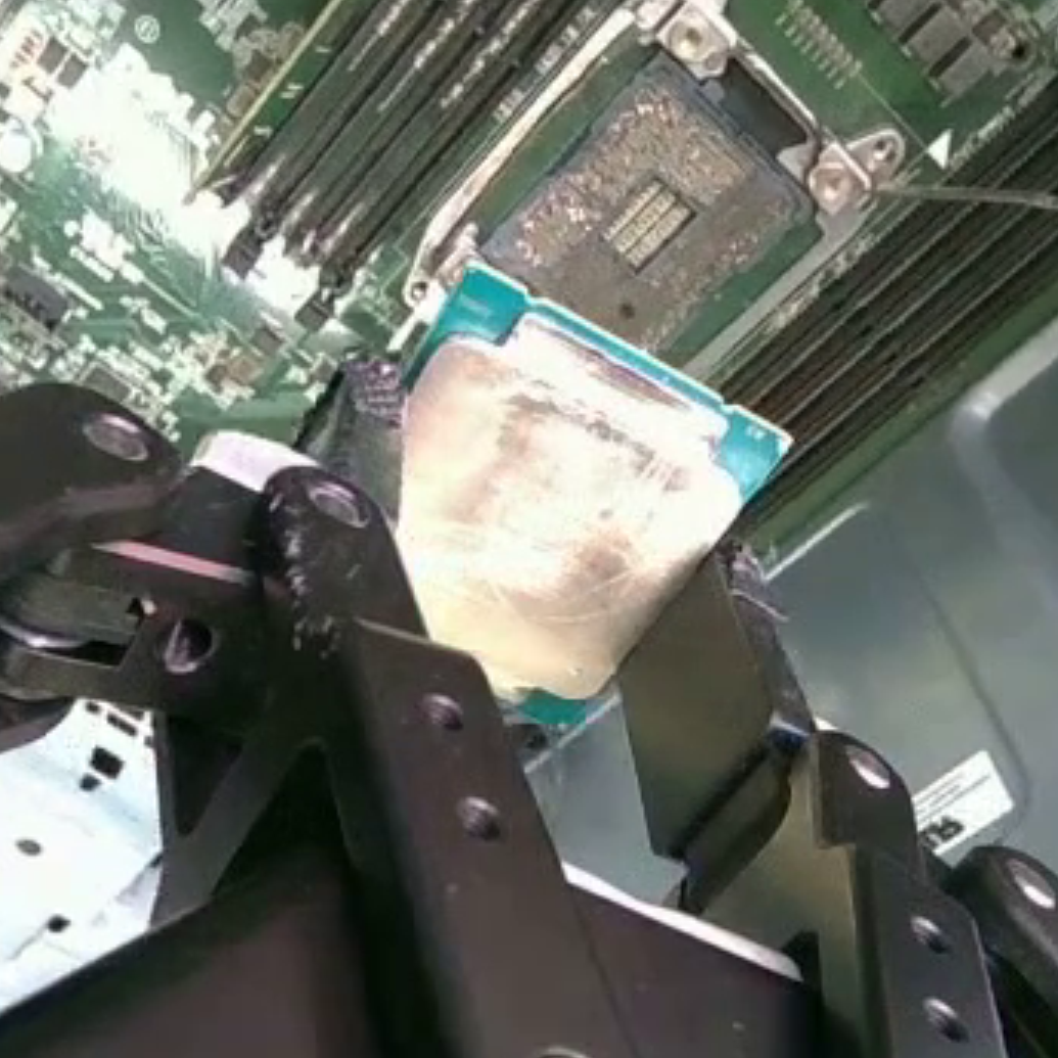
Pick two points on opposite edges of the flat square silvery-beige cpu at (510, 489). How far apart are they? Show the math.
Actual size ≈ 4.0 cm
Endpoints: (400, 425), (676, 585)
Size in pixels = √((676 − 400)² + (585 − 425)²) = 319 px
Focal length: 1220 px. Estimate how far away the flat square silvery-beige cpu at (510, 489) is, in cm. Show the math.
Depth = focal length × actual size ÷ size in pixels = 1220 × 4.0 ÷ 319 = 15.3 cm
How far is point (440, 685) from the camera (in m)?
0.090
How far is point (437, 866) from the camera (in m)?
0.072
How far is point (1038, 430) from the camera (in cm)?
28.3
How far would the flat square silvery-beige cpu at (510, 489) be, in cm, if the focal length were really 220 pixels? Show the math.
Depth = focal length × actual size ÷ size in pixels = 220 × 4.0 ÷ 319 = 2.8 cm
